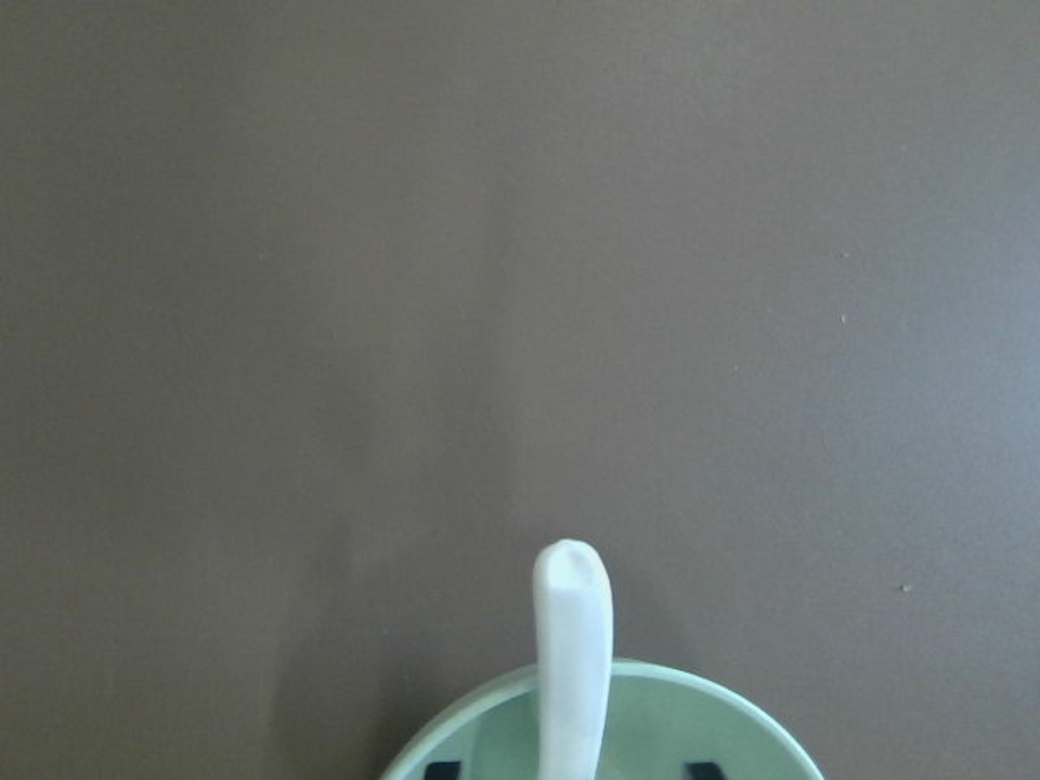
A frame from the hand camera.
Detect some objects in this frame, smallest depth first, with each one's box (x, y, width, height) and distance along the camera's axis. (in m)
light green bowl: [382, 660, 440, 120]; 0.220 m
white spoon: [533, 540, 80, 240]; 0.229 m

